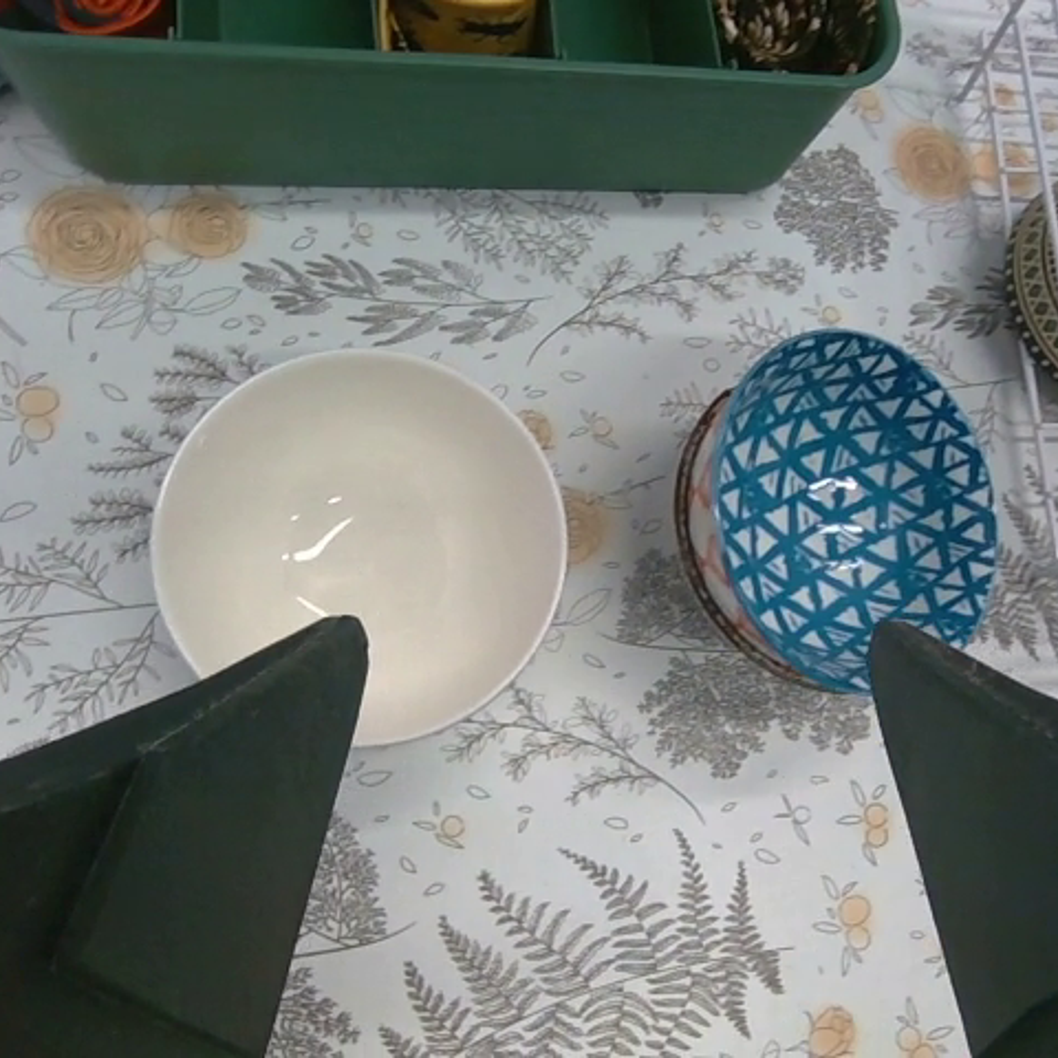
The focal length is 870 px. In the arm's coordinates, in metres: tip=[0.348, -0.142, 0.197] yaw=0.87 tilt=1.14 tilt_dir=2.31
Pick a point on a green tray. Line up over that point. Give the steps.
Green tray: pixel (144, 111)
Spot straight below the gripper: (496, 699)
Error right in the image ≈ -0.125 m
Error up in the image ≈ 0.178 m
Image right, in the arm's axes = (cos(yaw), sin(yaw)) = (cos(0.87), sin(0.87)) = (0.645, 0.764)
Image up, in the arm's axes = (-sin(yaw), cos(yaw)) = (-0.764, 0.645)
Move = error right × image right + error up × image up = -0.125 × (0.645, 0.764) + 0.178 × (-0.764, 0.645) = (-0.217, 0.019) m
Goal = tip + move = (0.348, -0.142) + (-0.217, 0.019) = (0.131, -0.123) m
Distance to move = √((-0.217)² + 0.019²) = 0.218 m
Lined up before moving (within 0.02 m)? 0.218 ≥ 0.02, so no
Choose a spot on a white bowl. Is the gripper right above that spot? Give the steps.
White bowl: pixel (364, 486)
Spot straight below the gripper: (496, 699)
Error right in the image ≈ -0.049 m
Error up in the image ≈ 0.071 m
Image right, in the arm's axes = (cos(yaw), sin(yaw)) = (cos(0.87), sin(0.87)) = (0.645, 0.764)
Image up, in the arm's axes = (-sin(yaw), cos(yaw)) = (-0.764, 0.645)
Move = error right × image right + error up × image up = -0.049 × (0.645, 0.764) + 0.071 × (-0.764, 0.645) = (-0.086, 0.008) m
Goal = tip + move = (0.348, -0.142) + (-0.086, 0.008) = (0.262, -0.134) m
Distance to move = √((-0.086)² + 0.008²) = 0.086 m
Lined up (within 0.02 m)? 0.086 ≥ 0.02, so no
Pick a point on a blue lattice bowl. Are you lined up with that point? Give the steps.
Blue lattice bowl: pixel (854, 497)
Spot straight below the gripper: (496, 699)
Error right in the image ≈ 0.128 m
Error up in the image ≈ 0.075 m
Image right, in the arm's axes = (cos(yaw), sin(yaw)) = (cos(0.87), sin(0.87)) = (0.645, 0.764)
Image up, in the arm's axes = (-sin(yaw), cos(yaw)) = (-0.764, 0.645)
Move = error right × image right + error up × image up = 0.128 × (0.645, 0.764) + 0.075 × (-0.764, 0.645) = (0.025, 0.146) m
Goal = tip + move = (0.348, -0.142) + (0.025, 0.146) = (0.373, 0.004) m
Distance to move = √(0.025² + 0.146²) = 0.148 m
Lined up (within 0.02 m)? 0.148 ≥ 0.02, so no
